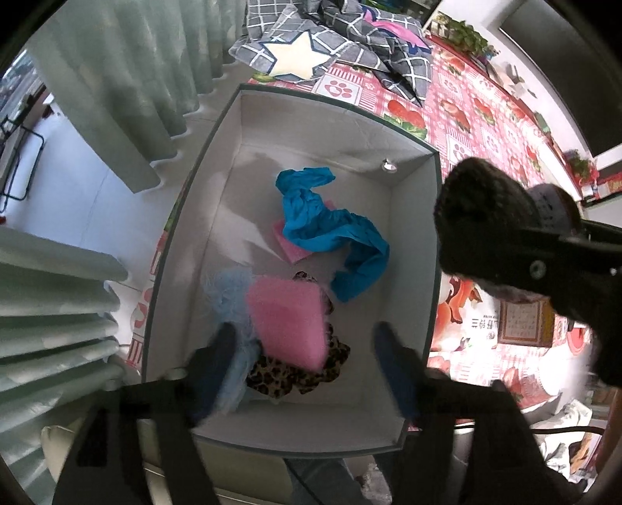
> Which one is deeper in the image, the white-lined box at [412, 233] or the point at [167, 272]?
the white-lined box at [412, 233]
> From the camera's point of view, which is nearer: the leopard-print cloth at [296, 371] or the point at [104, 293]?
the leopard-print cloth at [296, 371]
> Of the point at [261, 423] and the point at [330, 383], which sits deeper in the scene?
the point at [330, 383]
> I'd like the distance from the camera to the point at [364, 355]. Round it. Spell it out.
twenty-four centimetres
